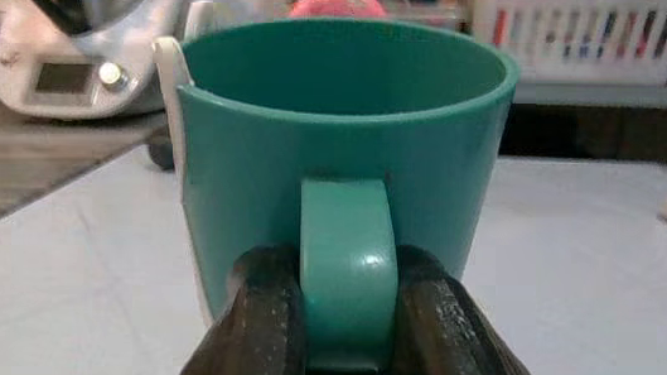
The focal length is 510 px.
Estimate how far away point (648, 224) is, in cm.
44.7
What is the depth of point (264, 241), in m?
0.102
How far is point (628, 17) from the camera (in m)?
0.541
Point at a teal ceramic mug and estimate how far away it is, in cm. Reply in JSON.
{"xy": [339, 139], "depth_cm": 8.6}
